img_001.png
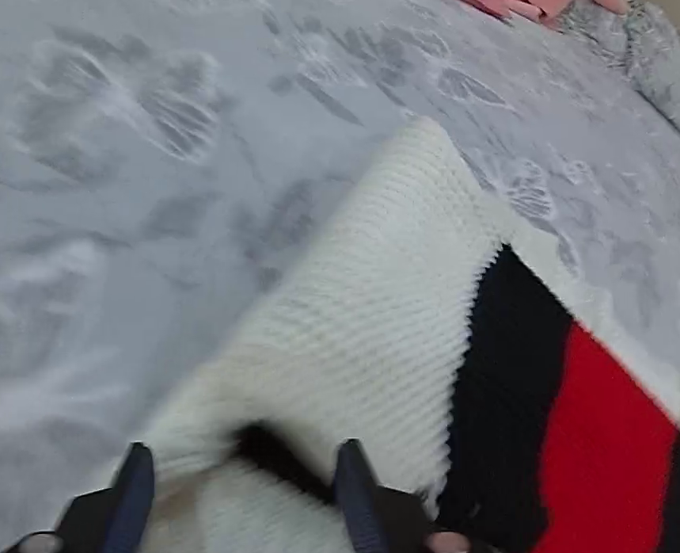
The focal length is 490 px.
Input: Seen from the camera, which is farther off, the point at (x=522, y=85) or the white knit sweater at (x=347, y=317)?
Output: the point at (x=522, y=85)
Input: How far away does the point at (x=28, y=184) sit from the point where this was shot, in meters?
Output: 0.18 meters
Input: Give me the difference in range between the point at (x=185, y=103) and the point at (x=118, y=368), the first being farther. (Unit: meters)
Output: 0.10 meters
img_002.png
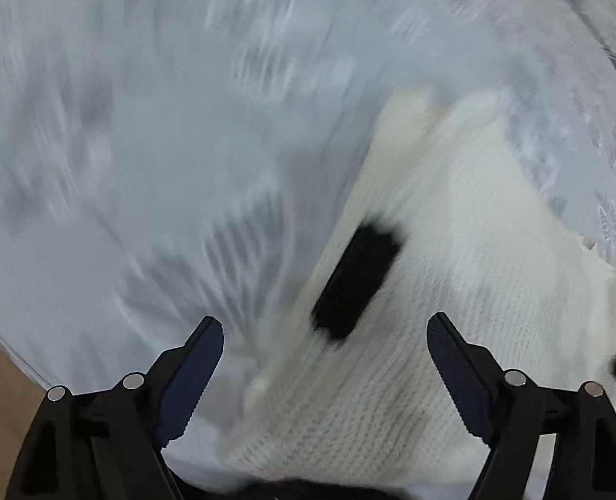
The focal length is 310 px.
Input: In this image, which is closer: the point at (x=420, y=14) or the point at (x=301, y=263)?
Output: the point at (x=301, y=263)
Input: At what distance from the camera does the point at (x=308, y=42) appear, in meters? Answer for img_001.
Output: 0.36 meters
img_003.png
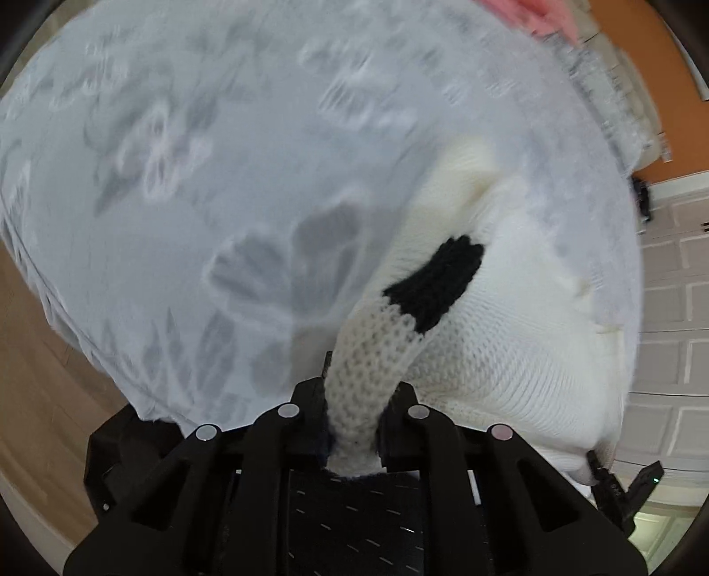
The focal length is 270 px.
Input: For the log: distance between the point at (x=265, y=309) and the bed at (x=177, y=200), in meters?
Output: 0.08 meters
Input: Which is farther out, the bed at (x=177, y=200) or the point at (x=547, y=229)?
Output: the point at (x=547, y=229)
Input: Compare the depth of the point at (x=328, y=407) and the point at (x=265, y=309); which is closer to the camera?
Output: the point at (x=328, y=407)
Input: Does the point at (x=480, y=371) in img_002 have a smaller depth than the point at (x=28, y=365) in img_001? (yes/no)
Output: yes
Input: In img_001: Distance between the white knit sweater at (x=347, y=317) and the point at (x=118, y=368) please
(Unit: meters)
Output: 0.08 meters
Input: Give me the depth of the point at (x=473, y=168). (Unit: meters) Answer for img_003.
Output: 0.21 meters
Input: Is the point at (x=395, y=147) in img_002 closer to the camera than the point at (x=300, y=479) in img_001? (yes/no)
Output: no
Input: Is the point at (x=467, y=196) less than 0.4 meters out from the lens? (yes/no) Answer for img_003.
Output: yes
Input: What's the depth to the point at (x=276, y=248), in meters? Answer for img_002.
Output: 0.16 meters
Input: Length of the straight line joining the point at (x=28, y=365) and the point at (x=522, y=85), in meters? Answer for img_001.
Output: 0.58 meters
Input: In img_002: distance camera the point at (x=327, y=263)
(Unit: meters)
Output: 0.16 meters
